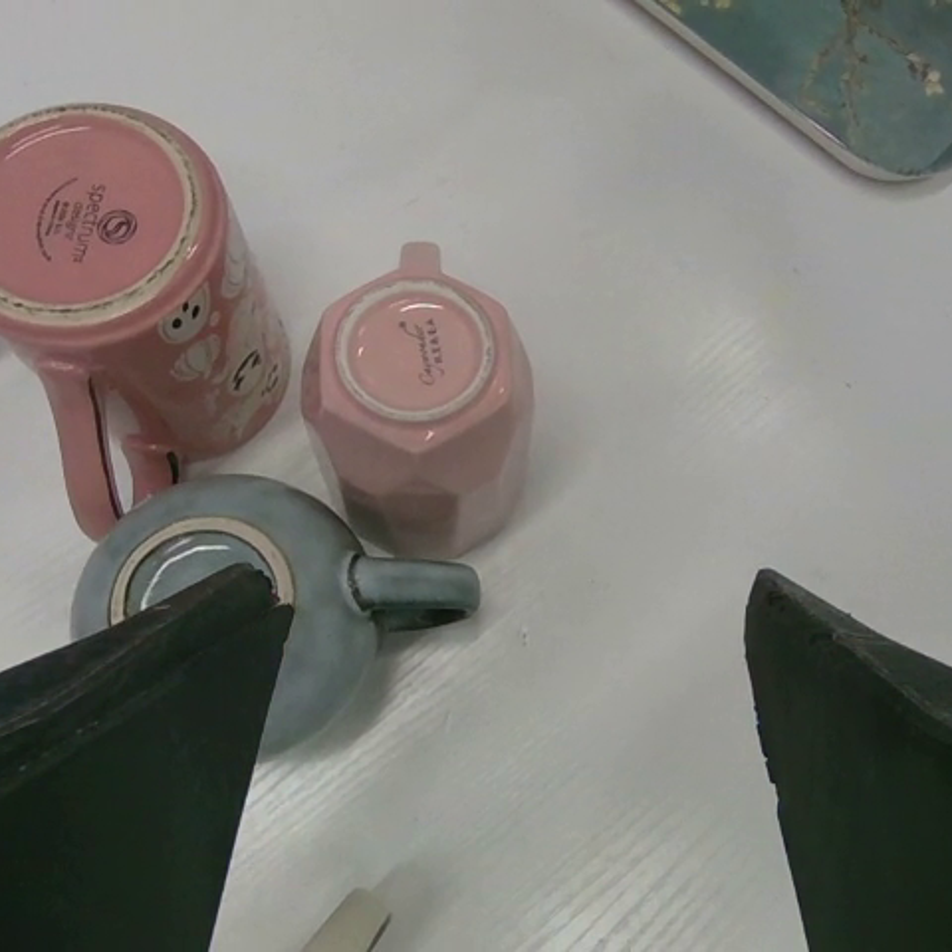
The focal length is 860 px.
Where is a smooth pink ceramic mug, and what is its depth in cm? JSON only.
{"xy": [88, 237], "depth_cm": 25.9}
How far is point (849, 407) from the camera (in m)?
0.389
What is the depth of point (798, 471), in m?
0.378
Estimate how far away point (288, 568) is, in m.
0.262
